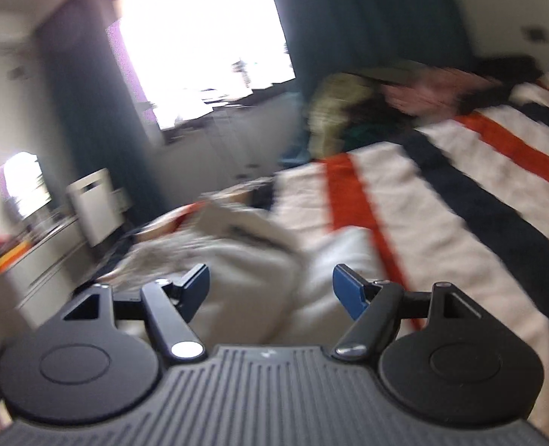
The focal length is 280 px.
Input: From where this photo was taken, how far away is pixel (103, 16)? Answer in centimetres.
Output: It's 143.7 centimetres away.
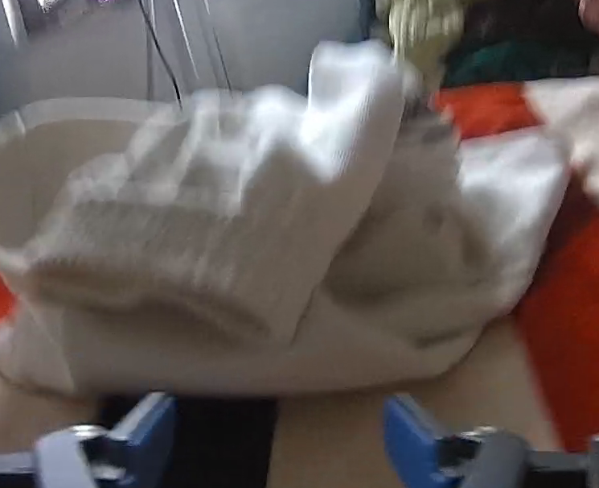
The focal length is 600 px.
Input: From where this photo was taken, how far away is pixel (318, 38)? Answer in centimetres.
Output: It's 162.6 centimetres away.
